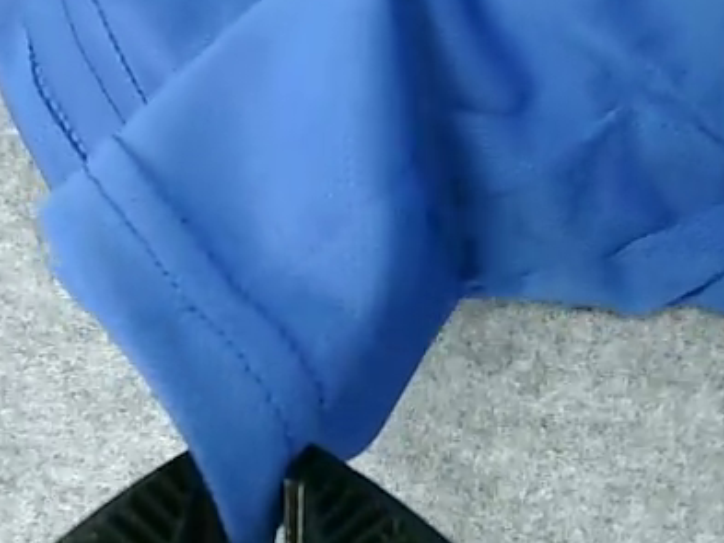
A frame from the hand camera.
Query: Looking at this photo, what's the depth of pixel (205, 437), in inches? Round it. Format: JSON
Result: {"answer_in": 5}
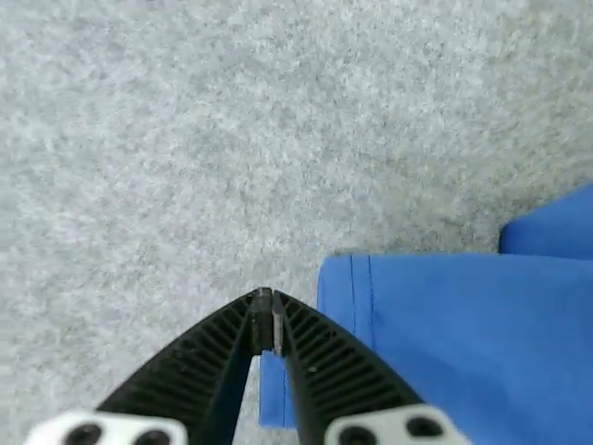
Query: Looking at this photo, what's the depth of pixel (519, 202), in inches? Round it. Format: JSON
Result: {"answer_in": 6}
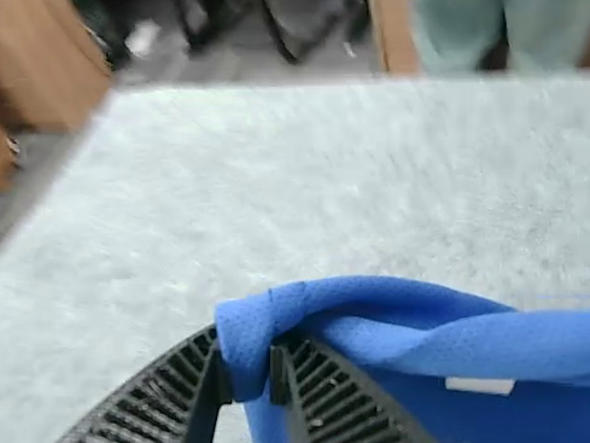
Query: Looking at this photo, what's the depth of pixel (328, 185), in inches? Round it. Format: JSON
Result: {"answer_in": 18}
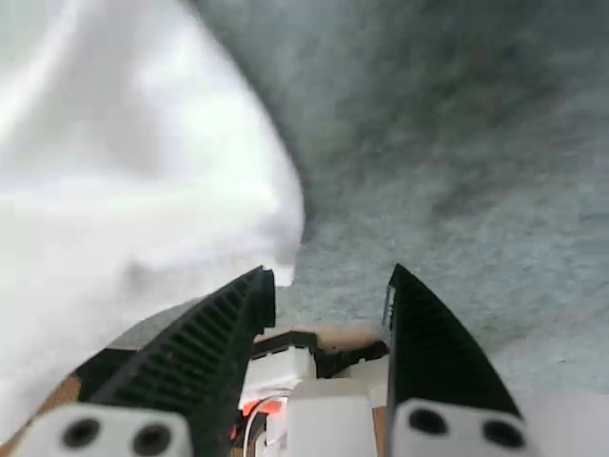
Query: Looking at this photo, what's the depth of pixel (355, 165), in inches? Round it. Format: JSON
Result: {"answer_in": 5}
